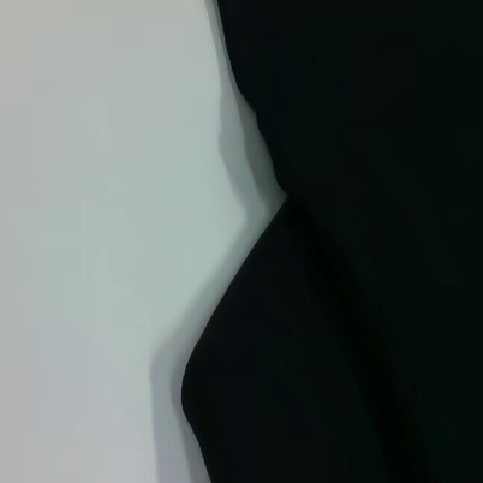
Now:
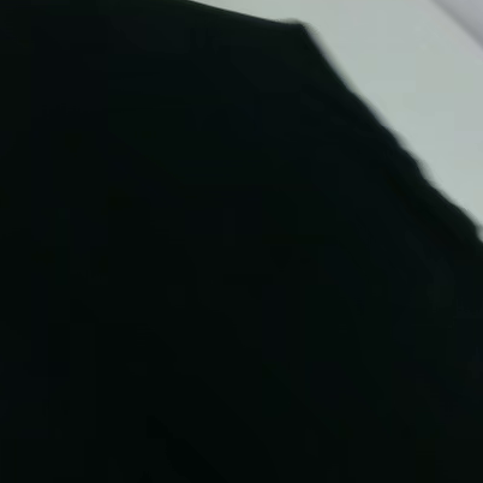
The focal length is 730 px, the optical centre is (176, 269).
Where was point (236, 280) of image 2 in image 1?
out of view
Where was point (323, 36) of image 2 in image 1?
out of view
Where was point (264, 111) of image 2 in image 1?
out of view
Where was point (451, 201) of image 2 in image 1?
out of view
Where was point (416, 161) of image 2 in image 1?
out of view
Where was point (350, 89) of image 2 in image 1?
out of view
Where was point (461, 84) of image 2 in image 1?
out of view
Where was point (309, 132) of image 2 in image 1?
out of view
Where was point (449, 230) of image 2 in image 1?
out of view
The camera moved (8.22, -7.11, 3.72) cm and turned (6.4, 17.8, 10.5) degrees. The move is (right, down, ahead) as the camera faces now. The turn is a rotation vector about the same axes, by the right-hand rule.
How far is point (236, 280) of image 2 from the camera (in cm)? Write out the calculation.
In image 1: out of view, so can't triangulate
Estimated depth ≈ 41.3 cm
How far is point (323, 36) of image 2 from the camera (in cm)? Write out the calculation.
In image 1: out of view, so can't triangulate
Estimated depth ≈ 74.6 cm
